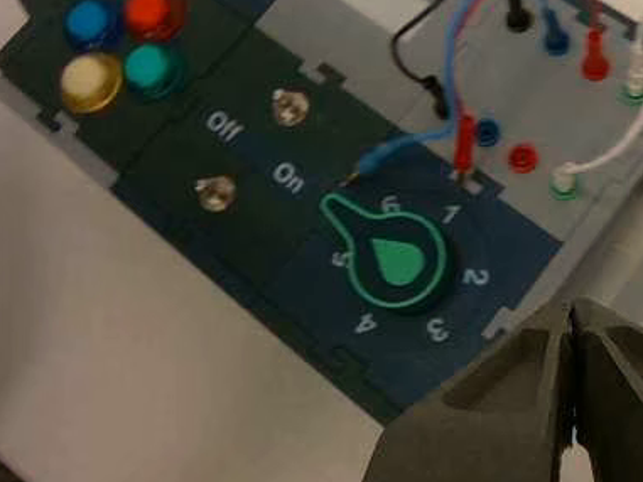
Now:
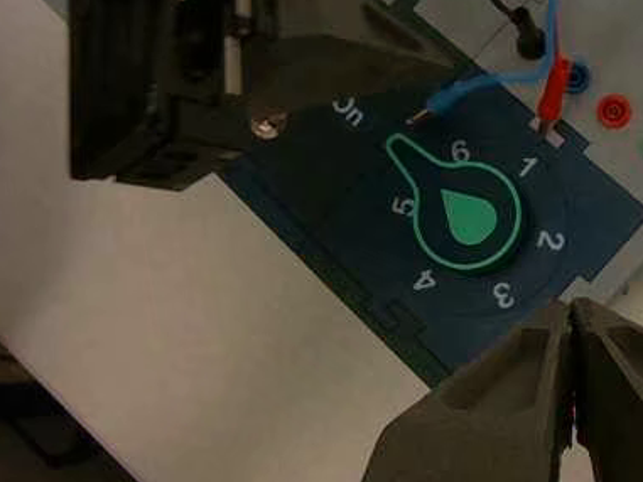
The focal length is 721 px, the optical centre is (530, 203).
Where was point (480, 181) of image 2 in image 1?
[406, 228]
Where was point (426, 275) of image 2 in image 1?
[366, 319]
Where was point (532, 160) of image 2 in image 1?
[455, 208]
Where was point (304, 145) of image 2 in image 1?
[251, 214]
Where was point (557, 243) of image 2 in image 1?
[482, 279]
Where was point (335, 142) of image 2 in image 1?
[279, 209]
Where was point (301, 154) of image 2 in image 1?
[248, 222]
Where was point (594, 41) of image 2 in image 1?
[502, 99]
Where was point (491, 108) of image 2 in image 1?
[415, 165]
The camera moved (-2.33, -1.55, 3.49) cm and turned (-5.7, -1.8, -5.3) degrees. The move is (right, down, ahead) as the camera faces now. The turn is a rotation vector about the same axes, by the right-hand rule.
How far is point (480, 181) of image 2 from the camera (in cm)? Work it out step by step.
In image 1: (406, 228)
Lens distortion: small
Without the rotation = (406, 228) rotated by (5.7, 1.8, 5.3) degrees = (430, 146)
Parallax in x = 430 - 480 = -50 px
Pixels from centre = 430 - 530 = -100 px
Depth = (focal length * move right - pixels from centre * move ahead) / parallax = (721 * (-2.33) - (-100) * 3.49) / (-50) = (-1679.93 - (-349)) / (-50) = -1330.93 / (-50) = 26.6 cm
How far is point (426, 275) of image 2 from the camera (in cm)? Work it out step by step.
In image 1: (366, 319)
Lens distortion: small
Without the rotation = (366, 319) rotated by (5.7, 1.8, 5.3) degrees = (385, 232)
Parallax in y = 232 - 275 = -43 px
Pixels from centre = 232 - 203 = 29 px
Depth = (focal length * move down - pixels from centre * move ahead) / parallax = (721 * (-1.55) - 29 * 3.49) / (-43) = (-1117.55 - 101.21) / (-43) = -1218.76 / (-43) = 28.3 cm
